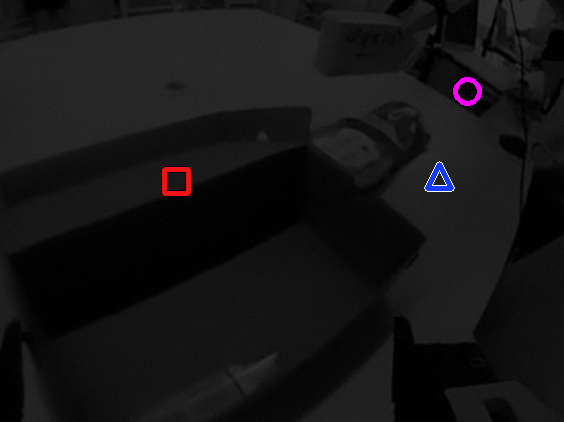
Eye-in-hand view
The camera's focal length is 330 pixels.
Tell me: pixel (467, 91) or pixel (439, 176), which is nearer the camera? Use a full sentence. Between pixel (467, 91) and pixel (439, 176), the lens is nearest to pixel (439, 176).
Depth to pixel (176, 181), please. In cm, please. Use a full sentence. The camera sees pixel (176, 181) at a depth of 26.7 cm.
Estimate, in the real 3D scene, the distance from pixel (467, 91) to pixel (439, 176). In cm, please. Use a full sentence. Taking depth into account, pixel (467, 91) and pixel (439, 176) are 191.9 cm apart.
